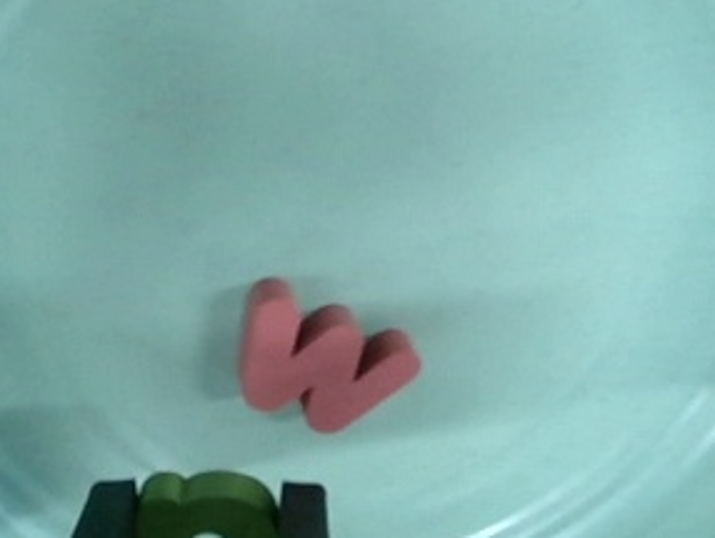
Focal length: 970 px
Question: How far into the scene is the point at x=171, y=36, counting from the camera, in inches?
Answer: Approximately 6.1 in.

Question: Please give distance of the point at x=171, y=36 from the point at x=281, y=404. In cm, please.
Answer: Looks like 7.4 cm.

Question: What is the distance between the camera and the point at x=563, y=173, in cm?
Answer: Close to 18.5 cm.

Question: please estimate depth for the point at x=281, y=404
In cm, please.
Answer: Estimated at 18.8 cm.

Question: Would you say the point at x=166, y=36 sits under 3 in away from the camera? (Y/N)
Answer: N

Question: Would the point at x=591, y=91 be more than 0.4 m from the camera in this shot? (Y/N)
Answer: N

